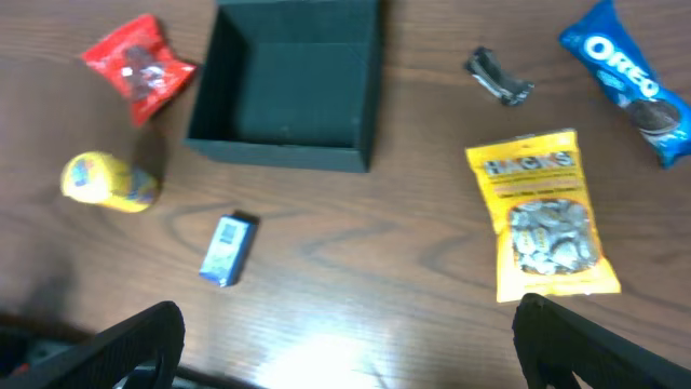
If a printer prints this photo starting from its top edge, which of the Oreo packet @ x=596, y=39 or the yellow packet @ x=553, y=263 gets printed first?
the Oreo packet
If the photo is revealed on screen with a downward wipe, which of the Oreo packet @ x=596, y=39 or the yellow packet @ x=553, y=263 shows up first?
the Oreo packet
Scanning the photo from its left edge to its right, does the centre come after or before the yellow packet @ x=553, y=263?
before
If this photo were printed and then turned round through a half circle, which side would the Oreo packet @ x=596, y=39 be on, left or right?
left
